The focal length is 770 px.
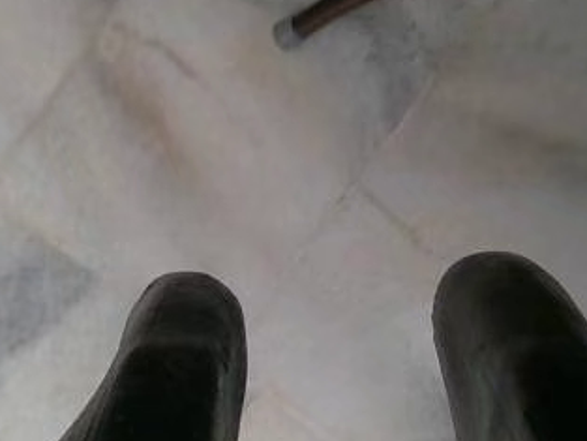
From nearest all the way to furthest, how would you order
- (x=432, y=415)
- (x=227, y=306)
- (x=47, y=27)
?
1. (x=227, y=306)
2. (x=432, y=415)
3. (x=47, y=27)

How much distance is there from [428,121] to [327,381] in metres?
0.24

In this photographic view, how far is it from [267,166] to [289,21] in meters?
0.13

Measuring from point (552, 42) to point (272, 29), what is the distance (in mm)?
247

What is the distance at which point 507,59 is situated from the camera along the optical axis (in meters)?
0.68

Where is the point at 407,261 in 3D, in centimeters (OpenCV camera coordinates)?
(9.9, 3.7, 66.4)

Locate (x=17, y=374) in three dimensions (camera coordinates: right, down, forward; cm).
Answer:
(-25.3, 14.2, 68.8)

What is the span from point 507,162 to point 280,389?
0.28 meters

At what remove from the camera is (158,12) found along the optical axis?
0.72 m

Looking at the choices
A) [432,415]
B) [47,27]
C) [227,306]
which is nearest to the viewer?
[227,306]

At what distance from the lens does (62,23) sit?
0.73 m

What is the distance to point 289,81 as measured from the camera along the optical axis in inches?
27.42

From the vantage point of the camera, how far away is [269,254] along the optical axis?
0.68 metres

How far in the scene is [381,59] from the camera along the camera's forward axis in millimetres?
691

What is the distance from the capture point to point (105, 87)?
0.71 m

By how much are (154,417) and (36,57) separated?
28.33 inches

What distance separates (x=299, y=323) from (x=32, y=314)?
0.806 ft

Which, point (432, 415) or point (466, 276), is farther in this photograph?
point (432, 415)

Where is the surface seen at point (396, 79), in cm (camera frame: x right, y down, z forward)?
(9.1, -12.3, 68.7)

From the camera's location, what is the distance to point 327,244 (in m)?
0.67

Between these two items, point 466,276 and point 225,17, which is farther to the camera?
point 225,17

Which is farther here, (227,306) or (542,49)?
(542,49)

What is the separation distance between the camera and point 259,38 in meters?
0.70
